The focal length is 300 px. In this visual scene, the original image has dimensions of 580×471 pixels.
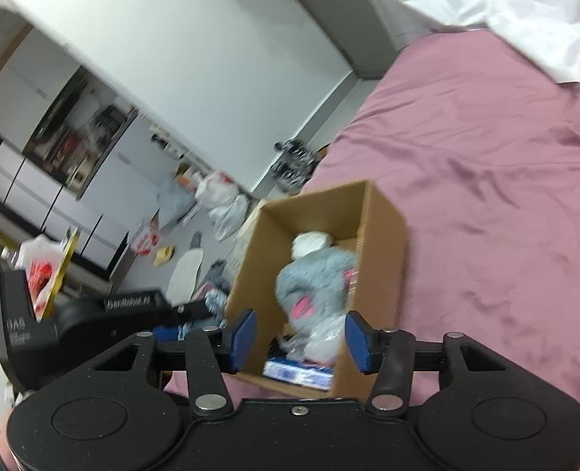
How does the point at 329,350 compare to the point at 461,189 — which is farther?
the point at 461,189

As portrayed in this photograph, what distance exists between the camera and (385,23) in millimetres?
645

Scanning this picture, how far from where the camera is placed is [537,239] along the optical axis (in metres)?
0.20

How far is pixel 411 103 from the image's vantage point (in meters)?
0.42

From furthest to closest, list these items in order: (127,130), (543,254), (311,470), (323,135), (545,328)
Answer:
(127,130) > (323,135) > (543,254) > (545,328) > (311,470)

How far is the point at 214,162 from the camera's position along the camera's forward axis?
1334 millimetres

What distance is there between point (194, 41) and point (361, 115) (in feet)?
3.33

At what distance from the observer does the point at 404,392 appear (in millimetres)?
59

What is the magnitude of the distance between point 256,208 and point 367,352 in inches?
53.63

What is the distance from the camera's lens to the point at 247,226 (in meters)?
1.39

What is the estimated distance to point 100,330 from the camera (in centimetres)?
15.5

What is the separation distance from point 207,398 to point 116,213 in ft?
8.49

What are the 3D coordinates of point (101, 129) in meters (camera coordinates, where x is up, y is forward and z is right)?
(0.885, 2.015, -1.562)

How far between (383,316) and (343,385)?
76 millimetres

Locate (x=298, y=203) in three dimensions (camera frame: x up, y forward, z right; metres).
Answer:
(0.036, 0.339, 0.010)

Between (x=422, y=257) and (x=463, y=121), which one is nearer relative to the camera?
(x=422, y=257)

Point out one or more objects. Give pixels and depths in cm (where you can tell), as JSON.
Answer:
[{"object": "white soft roll", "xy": [310, 242]}, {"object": "clear plastic bag", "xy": [324, 336]}, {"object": "pink bed sheet", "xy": [513, 180], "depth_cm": 24.3}, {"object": "grey-blue plush", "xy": [316, 276], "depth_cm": 28.4}, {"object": "brown cardboard box", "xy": [384, 236], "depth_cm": 26.6}]

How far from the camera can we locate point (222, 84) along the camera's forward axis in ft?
3.95
